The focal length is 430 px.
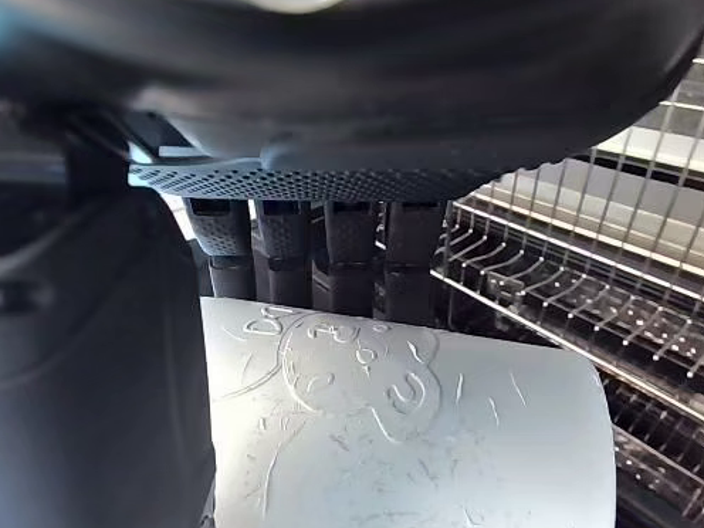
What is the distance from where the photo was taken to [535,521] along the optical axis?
7.8 centimetres

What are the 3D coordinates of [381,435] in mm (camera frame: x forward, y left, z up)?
(84, -6, -34)

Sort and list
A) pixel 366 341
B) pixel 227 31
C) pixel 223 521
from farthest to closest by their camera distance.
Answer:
pixel 366 341
pixel 223 521
pixel 227 31

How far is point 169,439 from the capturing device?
0.187 ft

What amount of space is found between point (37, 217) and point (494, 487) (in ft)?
0.273

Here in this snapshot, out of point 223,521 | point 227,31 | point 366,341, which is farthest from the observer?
point 366,341

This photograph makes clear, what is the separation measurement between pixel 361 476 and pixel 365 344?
2.6 cm

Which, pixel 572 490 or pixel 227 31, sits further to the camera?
pixel 572 490

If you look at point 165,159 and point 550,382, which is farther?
point 550,382

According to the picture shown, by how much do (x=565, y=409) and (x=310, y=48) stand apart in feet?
0.270

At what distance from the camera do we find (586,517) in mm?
78

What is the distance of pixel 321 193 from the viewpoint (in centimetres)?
7.8

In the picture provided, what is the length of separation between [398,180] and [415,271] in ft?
0.195

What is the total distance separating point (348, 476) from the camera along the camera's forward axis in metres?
0.080

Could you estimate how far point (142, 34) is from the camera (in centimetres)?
4.2

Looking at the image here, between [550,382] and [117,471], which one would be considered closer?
[117,471]

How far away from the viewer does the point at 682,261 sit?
1.135ft

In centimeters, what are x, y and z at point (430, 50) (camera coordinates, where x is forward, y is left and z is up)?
(4.9, -0.9, 2.4)

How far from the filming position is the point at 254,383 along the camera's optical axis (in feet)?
0.292

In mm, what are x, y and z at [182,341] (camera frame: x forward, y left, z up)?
(58, 23, -11)

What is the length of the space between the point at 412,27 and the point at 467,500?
0.255ft

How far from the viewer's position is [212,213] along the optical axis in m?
0.124
